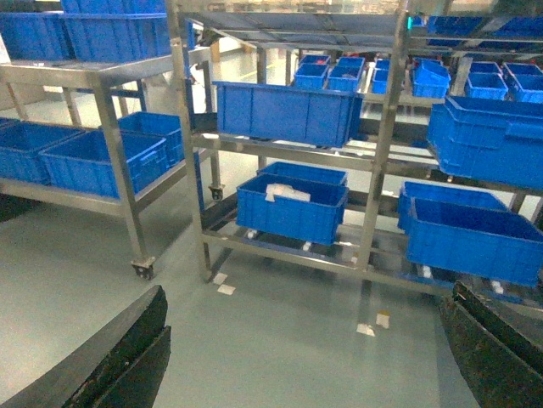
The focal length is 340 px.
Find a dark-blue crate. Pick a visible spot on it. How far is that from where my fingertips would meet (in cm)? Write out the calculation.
Where the fingertips would meet: at (309, 290), depth ≈ 10.0 cm
Dark-blue crate: at (311, 221), depth ≈ 133.8 cm
Ahead = object depth - fingertip depth = 133.8 - 10.0 = 123.8 cm
Right of the fingertips ≈ 11.5 cm
Down from the fingertips ≈ 1.0 cm
Straight-line distance = √(ahead² + right² + down²) = √(123.8² + 11.5² + 1.0²) = 124.3 cm
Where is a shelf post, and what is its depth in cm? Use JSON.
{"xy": [396, 74], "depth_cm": 88.4}
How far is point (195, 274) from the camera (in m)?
1.61
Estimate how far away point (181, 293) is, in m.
1.50
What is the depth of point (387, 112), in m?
0.93
